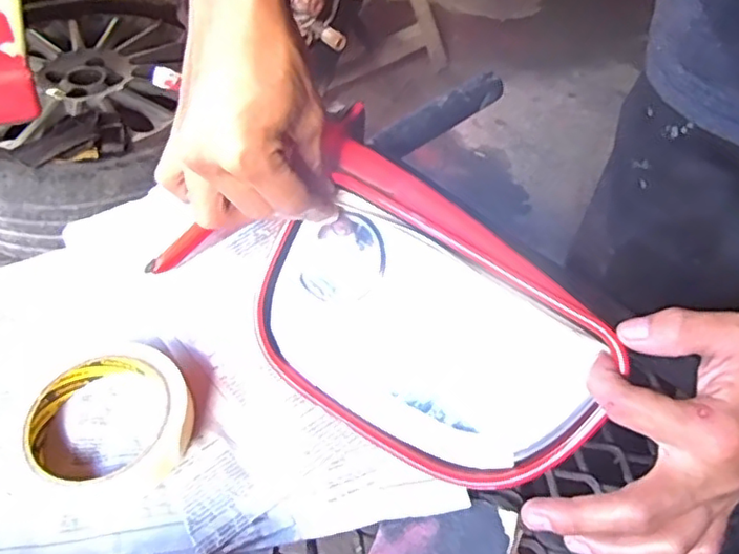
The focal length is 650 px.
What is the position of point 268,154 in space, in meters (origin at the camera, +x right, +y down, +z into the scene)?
(-0.045, -0.054, 0.291)

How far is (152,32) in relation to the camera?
1.295 metres

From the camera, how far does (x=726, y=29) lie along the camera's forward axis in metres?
0.372

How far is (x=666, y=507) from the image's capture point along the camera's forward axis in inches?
10.45

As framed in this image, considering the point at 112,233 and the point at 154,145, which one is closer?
the point at 112,233

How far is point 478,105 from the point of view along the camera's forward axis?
647 mm

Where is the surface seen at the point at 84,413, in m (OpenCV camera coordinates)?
(-0.172, 0.083, 0.396)

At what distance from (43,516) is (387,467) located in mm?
189

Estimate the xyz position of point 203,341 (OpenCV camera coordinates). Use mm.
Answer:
(-109, 42, 429)

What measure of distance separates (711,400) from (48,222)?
0.995 metres

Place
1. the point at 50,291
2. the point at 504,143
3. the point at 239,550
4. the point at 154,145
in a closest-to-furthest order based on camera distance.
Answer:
the point at 239,550
the point at 50,291
the point at 154,145
the point at 504,143

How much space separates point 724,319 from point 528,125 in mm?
1311

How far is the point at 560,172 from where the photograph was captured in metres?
1.408

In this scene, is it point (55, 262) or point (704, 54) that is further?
point (55, 262)

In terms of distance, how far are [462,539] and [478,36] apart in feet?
5.422

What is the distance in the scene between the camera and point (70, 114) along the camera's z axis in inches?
43.33

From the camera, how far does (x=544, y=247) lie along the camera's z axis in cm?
124.9

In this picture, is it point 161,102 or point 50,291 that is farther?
point 161,102

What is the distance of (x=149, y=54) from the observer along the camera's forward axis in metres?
1.235

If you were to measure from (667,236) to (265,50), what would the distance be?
1.050 ft

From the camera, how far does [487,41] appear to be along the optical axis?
1754mm

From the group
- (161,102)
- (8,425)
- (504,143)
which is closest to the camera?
(8,425)

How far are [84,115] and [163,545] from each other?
92.6cm
